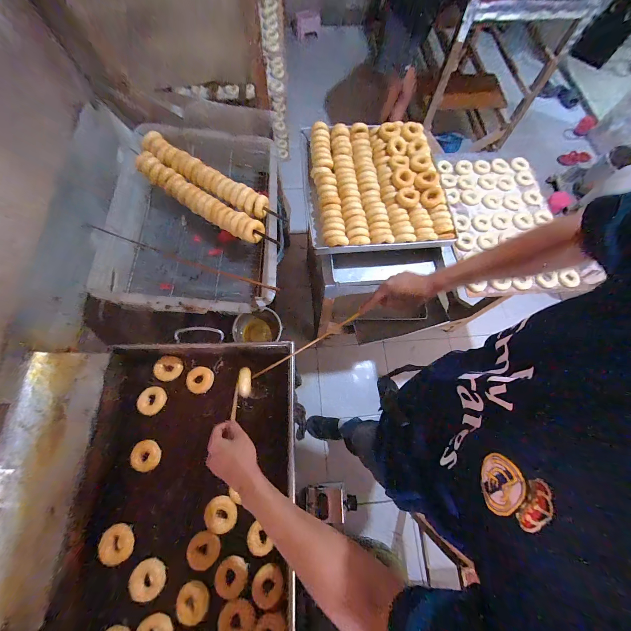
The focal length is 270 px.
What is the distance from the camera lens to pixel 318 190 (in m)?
0.908

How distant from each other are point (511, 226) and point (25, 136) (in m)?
1.523

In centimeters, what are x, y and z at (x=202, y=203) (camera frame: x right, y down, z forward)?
(-35.7, -35.5, 84.8)

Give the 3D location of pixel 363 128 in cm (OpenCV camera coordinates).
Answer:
(17.7, -68.6, 98.4)

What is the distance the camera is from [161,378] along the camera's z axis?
730mm

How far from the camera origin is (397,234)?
843mm

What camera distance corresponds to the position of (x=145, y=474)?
0.671 m

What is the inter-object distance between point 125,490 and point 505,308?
5.872 ft

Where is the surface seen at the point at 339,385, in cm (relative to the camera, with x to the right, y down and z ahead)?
(13.6, 39.5, 151.2)

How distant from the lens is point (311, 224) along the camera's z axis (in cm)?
92.9

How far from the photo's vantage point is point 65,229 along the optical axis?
73.9cm

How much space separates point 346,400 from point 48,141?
1.517 meters

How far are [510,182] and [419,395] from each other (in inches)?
39.35

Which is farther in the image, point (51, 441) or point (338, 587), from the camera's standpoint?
point (51, 441)

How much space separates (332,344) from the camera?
1.566 metres

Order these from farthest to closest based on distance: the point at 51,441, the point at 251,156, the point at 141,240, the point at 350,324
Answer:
the point at 350,324 → the point at 251,156 → the point at 141,240 → the point at 51,441

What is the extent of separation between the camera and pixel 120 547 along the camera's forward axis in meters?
0.607

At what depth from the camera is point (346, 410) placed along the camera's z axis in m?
1.481

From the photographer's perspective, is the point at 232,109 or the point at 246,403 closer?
the point at 246,403

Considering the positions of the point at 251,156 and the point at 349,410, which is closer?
the point at 251,156

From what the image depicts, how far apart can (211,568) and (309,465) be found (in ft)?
2.617

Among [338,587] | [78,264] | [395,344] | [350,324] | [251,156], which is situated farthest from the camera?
[395,344]

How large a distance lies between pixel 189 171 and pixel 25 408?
0.768m
